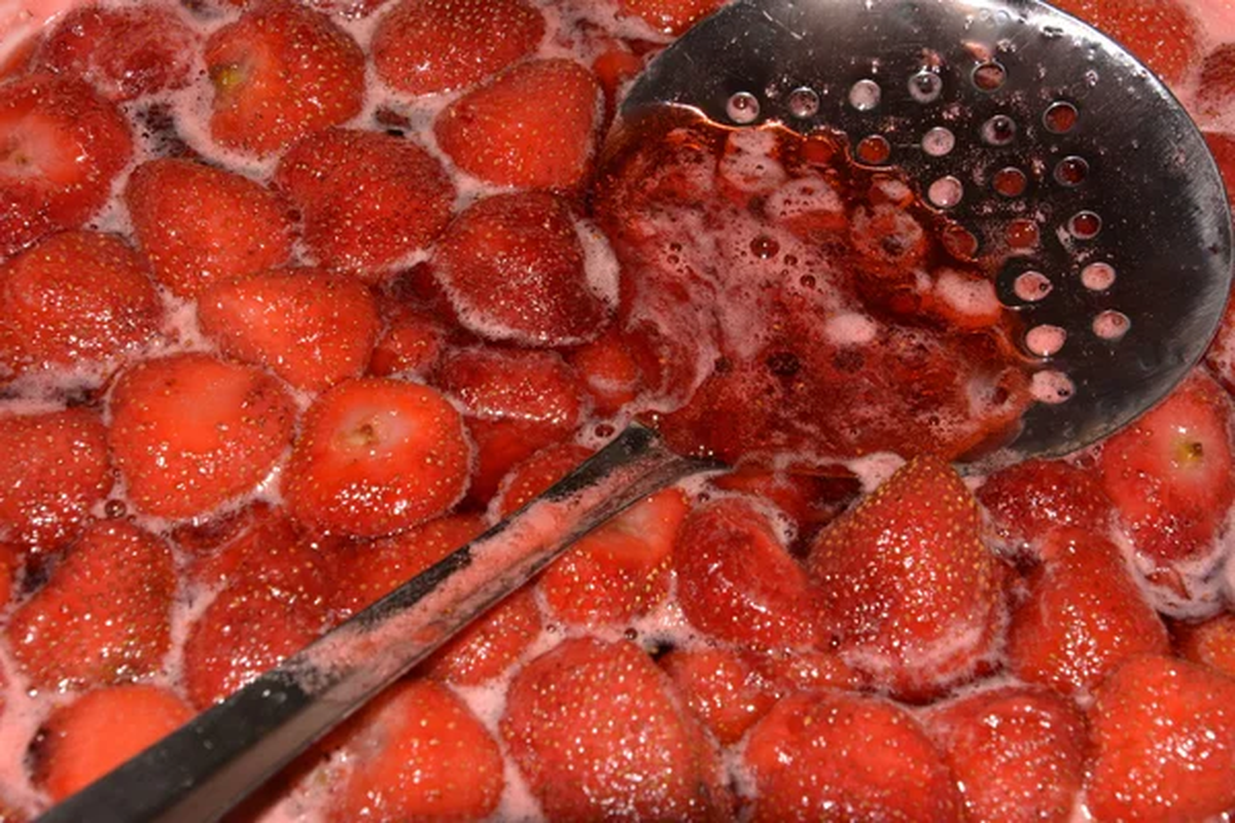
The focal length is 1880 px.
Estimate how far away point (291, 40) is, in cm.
32.8
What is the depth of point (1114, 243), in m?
0.303
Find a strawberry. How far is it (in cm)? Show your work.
Pixel: (910, 583)
Edge pixels: (906, 466), (914, 698)
Size in the image = √((914 - 906)² + (698 - 466)²) = 232 px
Actual size ≈ 3.6 cm
Distance from the camera = focal length · actual size / size in the image = 1880 · 3.6 / 232 = 29.2 cm
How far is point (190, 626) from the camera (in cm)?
29.0
